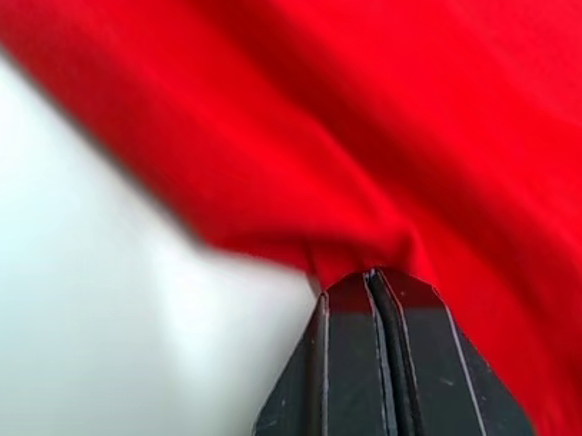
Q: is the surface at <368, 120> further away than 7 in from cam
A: No.
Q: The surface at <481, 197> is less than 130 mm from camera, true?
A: Yes.
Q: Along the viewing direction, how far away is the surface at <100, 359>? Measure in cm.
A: Around 9.3 cm.
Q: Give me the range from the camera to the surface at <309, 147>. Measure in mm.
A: Around 102 mm.
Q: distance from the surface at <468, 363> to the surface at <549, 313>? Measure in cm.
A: Around 3.3 cm.
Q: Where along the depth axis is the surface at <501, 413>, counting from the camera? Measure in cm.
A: Around 6.0 cm.
